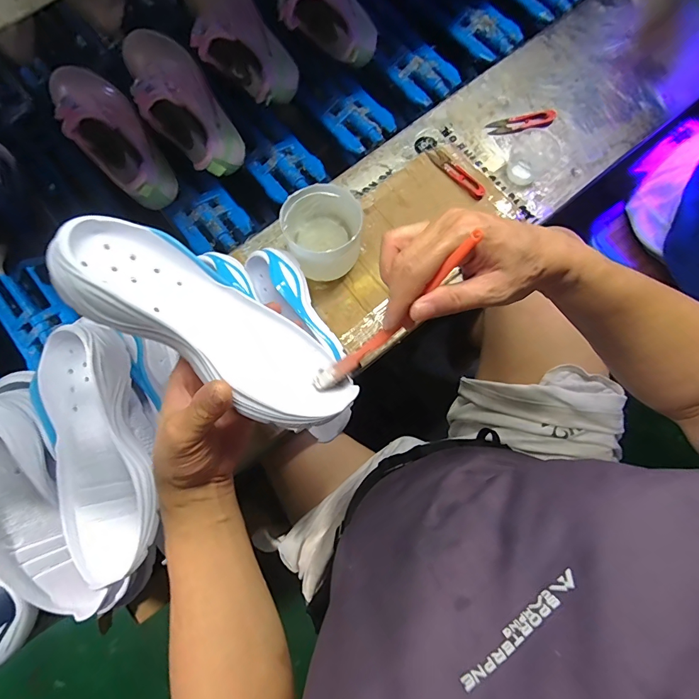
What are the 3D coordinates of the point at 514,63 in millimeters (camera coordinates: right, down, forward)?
(254, -439, 599)

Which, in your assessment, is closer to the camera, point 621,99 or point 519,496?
point 519,496

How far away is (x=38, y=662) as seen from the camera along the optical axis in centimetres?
99.9

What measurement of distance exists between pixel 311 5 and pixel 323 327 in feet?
1.623

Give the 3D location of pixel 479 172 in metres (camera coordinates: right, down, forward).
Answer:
(0.183, -0.250, 0.551)

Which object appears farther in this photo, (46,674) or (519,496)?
(46,674)

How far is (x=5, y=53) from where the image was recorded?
60.2cm

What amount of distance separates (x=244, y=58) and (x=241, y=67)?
0.58 inches

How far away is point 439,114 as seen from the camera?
57.8cm

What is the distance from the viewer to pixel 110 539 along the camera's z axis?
1.137 ft

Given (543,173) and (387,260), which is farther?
(543,173)

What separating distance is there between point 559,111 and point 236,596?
2.414 ft

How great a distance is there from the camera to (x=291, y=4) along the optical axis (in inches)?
22.17

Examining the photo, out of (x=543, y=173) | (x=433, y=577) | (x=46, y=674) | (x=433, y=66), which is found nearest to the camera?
(x=433, y=577)

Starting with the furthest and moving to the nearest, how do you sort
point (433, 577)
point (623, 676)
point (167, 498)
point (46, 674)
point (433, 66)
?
point (46, 674) → point (433, 66) → point (167, 498) → point (433, 577) → point (623, 676)

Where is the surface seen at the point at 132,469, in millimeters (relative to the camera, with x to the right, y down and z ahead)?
(-194, 107, 345)

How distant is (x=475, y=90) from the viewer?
0.586 meters

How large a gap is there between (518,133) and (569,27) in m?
0.215

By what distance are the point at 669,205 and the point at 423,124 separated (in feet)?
1.637

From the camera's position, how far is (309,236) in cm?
49.8

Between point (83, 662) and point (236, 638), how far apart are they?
1132 mm

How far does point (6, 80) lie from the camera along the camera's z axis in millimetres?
610

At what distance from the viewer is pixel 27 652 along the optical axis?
98.8 centimetres
